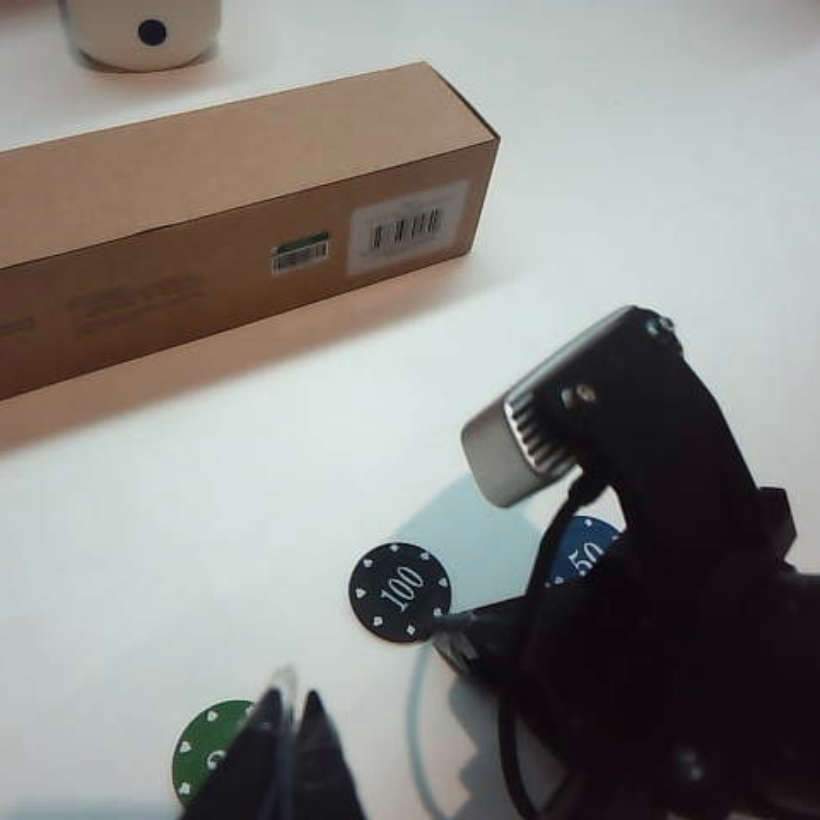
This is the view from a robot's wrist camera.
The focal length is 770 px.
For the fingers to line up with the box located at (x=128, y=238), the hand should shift 0.081 m to the left.
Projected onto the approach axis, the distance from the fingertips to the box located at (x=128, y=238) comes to 0.220 m.
